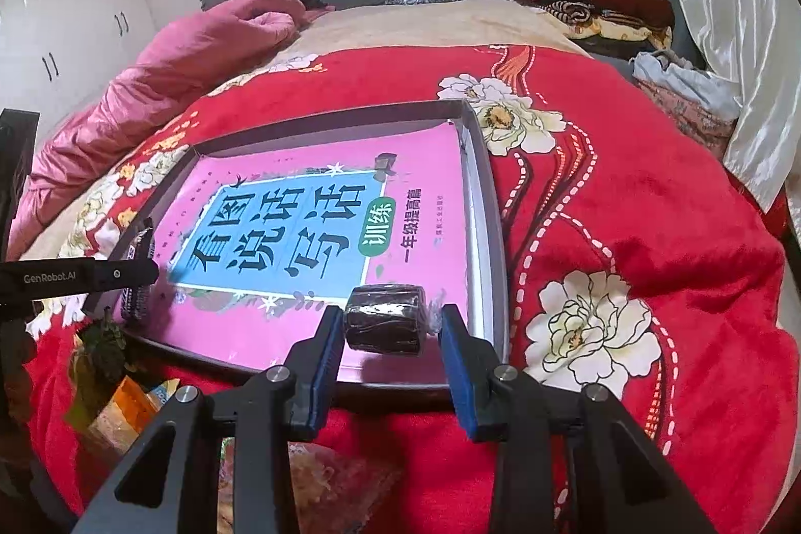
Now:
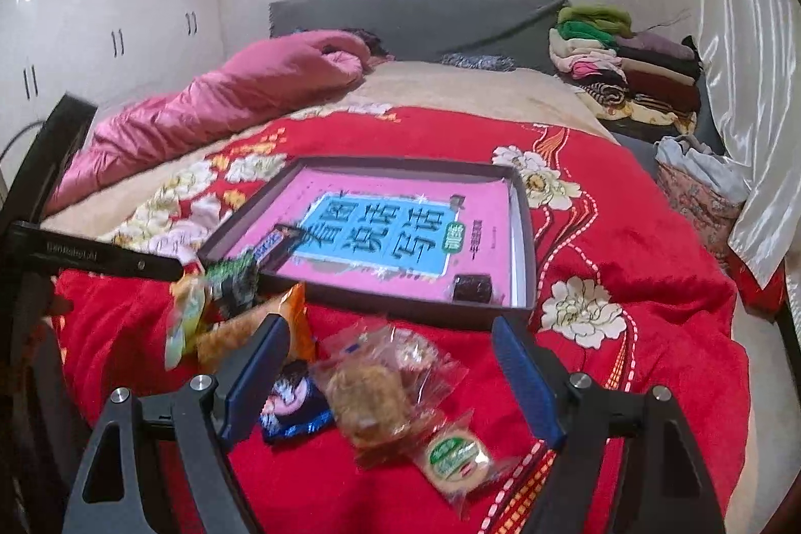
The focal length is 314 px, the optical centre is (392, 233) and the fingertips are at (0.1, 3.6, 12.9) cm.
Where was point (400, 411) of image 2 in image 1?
out of view
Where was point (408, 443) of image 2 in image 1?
out of view
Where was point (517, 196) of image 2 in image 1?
[472, 142]
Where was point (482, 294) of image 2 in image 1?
[407, 338]
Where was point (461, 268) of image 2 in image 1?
[388, 280]
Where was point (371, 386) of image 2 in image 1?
out of view
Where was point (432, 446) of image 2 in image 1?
out of view
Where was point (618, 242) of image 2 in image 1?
[634, 200]
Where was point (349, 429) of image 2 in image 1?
out of view
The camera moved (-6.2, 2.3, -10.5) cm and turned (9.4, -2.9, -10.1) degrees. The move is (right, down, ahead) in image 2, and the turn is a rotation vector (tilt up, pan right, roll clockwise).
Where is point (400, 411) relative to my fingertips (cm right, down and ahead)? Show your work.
Same point in image 1: out of view, so can't triangulate
Depth by eye ≈ 14.0 cm
Right of the camera ≈ 0.4 cm
Down from the camera ≈ 9.0 cm
From the fingertips = (right, down, depth) - fingertips = (0.4, 9.0, 14.0) - (0.1, 3.6, 12.9) = (0.3, 5.4, 1.1) cm
Between the fingers? no
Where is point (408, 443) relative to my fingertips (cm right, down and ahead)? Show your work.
Same point in image 1: out of view, so can't triangulate
Depth by eye ≈ 14.0 cm
Right of the camera ≈ 0.9 cm
Down from the camera ≈ 11.2 cm
From the fingertips = (right, down, depth) - fingertips = (0.9, 11.2, 14.0) - (0.1, 3.6, 12.9) = (0.8, 7.6, 1.1) cm
Between the fingers? no
